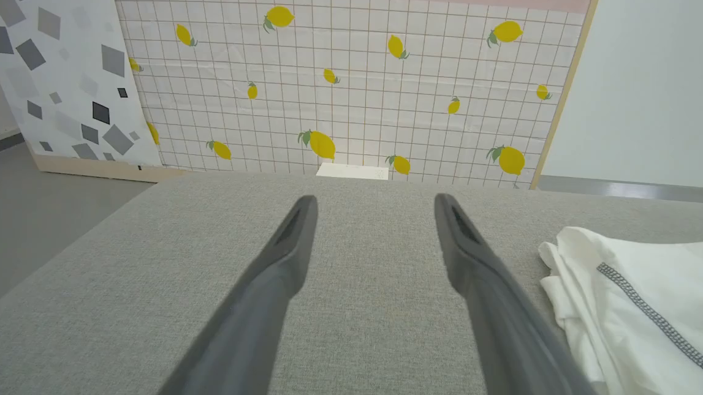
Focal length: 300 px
is point (x=616, y=116) nearer to camera compared to point (x=533, y=97)
[A] No
[B] Yes

A

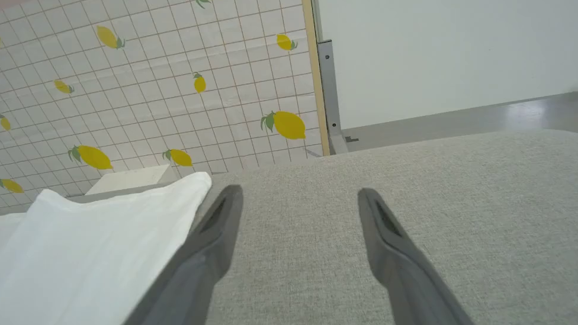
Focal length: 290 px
is point (x=266, y=97) nearer to camera compared to point (x=549, y=198)
[A] No
[B] Yes

A

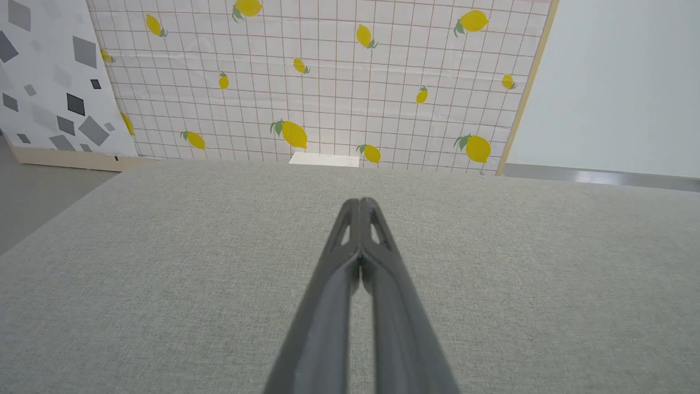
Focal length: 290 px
is point (x=618, y=233) nearer to camera compared to point (x=354, y=147)
[A] Yes
[B] No

A

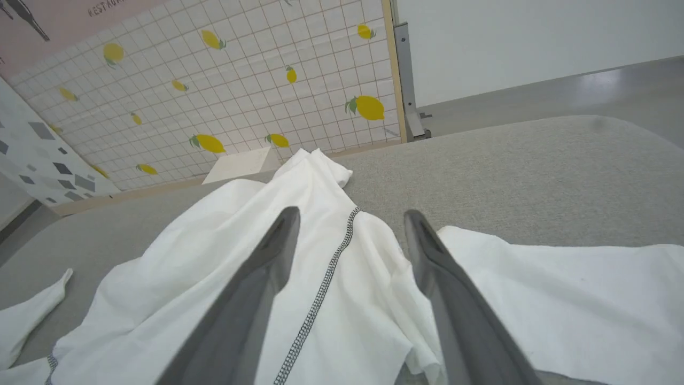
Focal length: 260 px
is point (x=399, y=99) nearer to camera compared to point (x=509, y=96)
[A] No
[B] Yes

B

